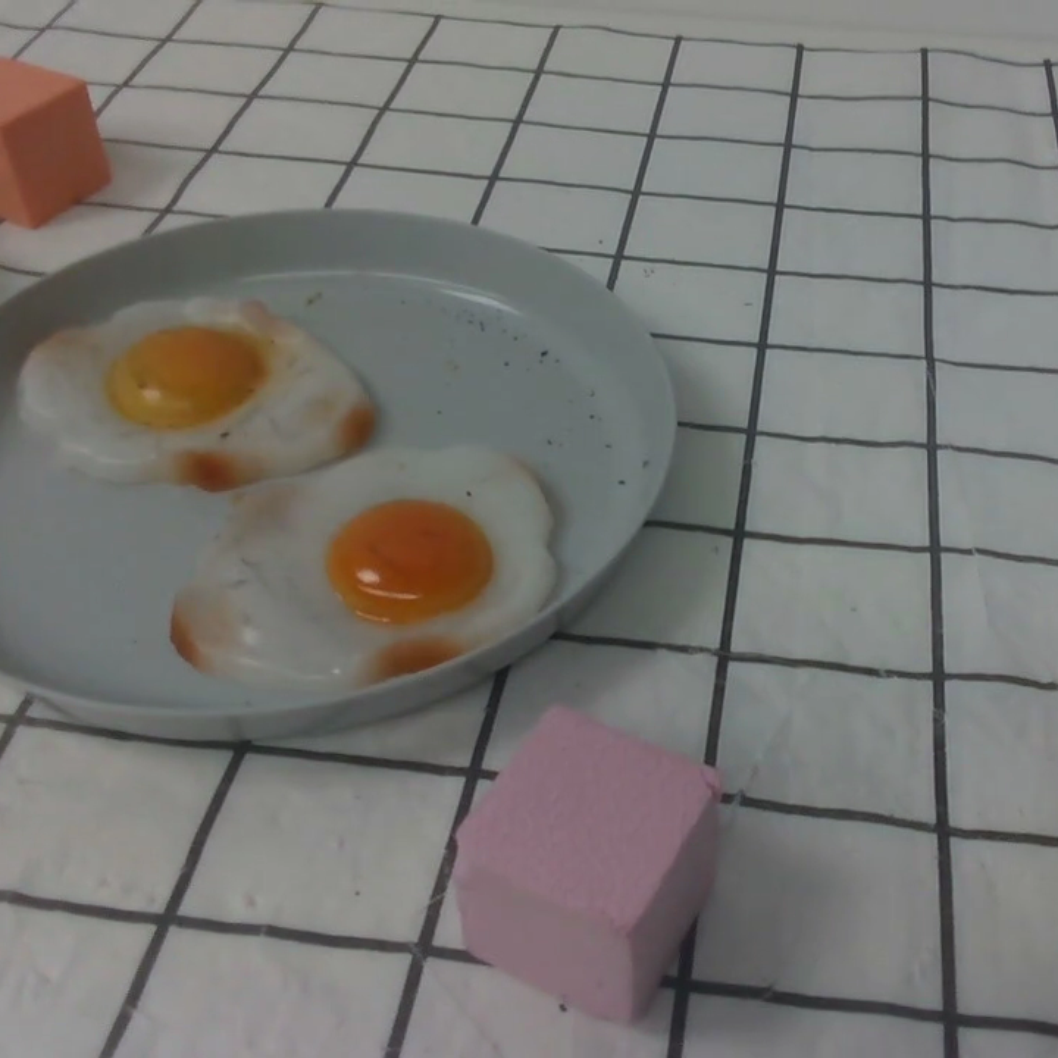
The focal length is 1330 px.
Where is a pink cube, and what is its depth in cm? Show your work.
Position in the image: (587, 861)
Endpoints: (521, 981), (646, 741)
Apparent span = √((646 - 521)² + (981 - 741)²) = 271 px
Physical span ≈ 4.7 cm
Distance from the camera = focal length · physical span / apparent span = 1330 · 4.7 / 271 = 23.1 cm
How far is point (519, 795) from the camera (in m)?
0.227
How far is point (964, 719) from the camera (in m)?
0.286
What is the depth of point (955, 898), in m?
0.255
